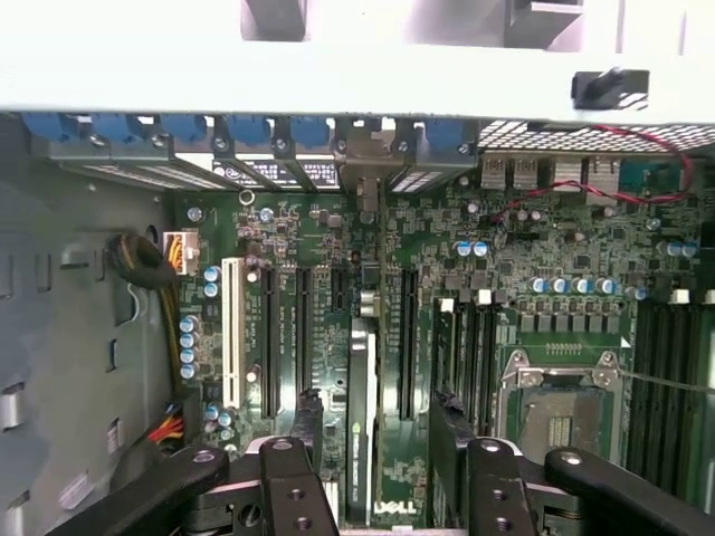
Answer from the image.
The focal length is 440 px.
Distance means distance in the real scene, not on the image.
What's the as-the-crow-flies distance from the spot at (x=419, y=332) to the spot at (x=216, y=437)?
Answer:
13.8 cm.
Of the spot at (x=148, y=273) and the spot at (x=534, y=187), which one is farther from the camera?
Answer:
The spot at (x=534, y=187).
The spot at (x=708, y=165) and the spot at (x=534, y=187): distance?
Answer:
10.5 cm.
